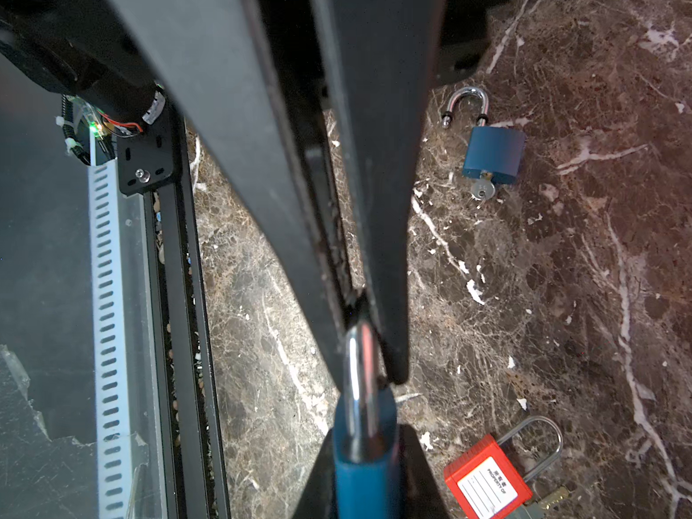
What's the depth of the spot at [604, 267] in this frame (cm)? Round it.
I'd estimate 22 cm.

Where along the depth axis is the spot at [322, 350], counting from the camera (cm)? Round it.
Maybe 6 cm.

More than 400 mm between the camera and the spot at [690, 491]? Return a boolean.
False

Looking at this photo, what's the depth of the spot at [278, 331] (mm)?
Roughly 281 mm.

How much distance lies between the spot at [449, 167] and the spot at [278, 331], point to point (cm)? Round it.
About 21 cm apart.

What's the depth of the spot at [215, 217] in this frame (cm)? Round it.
33 cm from the camera.

